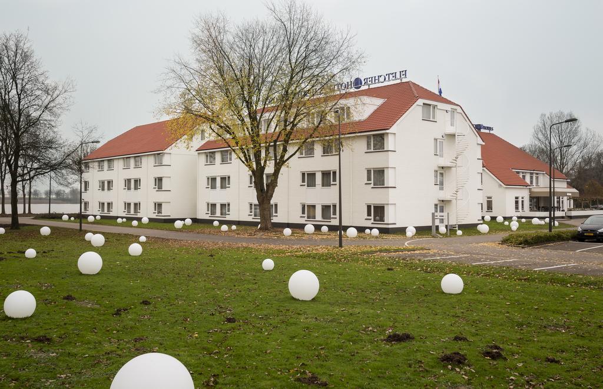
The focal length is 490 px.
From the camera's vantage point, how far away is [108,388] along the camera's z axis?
24.6 ft

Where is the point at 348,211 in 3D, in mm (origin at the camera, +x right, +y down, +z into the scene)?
(4023, 1493, 42406)

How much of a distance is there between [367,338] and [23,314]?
7.64 m

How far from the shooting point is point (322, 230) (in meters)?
40.0

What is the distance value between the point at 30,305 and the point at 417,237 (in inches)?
1118

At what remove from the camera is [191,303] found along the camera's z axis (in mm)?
13016

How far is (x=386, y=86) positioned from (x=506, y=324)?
3746 cm

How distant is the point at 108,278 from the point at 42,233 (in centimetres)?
2242

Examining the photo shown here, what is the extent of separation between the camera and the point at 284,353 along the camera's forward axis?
9.00 meters

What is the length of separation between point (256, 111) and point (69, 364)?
103 feet

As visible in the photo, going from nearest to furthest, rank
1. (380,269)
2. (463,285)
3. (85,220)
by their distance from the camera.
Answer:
(463,285)
(380,269)
(85,220)

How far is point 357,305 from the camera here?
42.3 feet

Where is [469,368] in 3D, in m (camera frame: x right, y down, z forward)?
(2.86, 2.96, 8.38)

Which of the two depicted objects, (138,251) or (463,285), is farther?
(138,251)

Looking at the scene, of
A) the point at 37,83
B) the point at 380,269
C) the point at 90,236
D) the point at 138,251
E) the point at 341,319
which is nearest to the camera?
the point at 341,319

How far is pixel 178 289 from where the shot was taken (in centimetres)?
1483

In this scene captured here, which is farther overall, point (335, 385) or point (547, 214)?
point (547, 214)

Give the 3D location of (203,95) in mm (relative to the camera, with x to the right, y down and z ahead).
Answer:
(-7420, -7465, 37344)

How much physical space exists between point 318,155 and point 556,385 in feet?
125

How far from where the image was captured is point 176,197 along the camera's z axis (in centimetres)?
5831

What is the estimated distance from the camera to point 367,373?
26.7 ft

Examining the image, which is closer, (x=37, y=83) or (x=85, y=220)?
(x=37, y=83)

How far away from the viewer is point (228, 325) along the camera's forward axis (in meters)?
10.9
